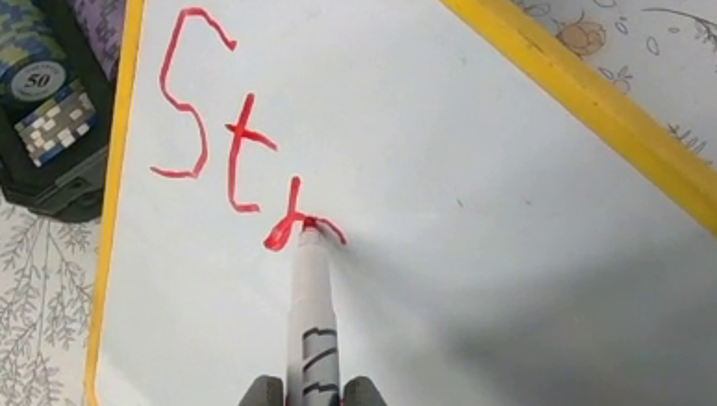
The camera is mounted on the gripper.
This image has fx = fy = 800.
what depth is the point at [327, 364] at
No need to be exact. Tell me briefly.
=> The camera is separated from the point at [327, 364] by 6 inches.
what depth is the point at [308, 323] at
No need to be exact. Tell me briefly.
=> The camera is separated from the point at [308, 323] by 6 inches.
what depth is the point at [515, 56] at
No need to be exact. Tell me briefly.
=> The camera is separated from the point at [515, 56] by 5 inches.
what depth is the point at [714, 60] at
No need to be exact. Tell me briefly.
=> The camera is separated from the point at [714, 60] by 14 inches.
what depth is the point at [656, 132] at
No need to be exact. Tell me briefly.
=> The camera is separated from the point at [656, 132] by 5 inches.
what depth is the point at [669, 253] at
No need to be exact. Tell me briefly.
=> The camera is separated from the point at [669, 253] by 5 inches.
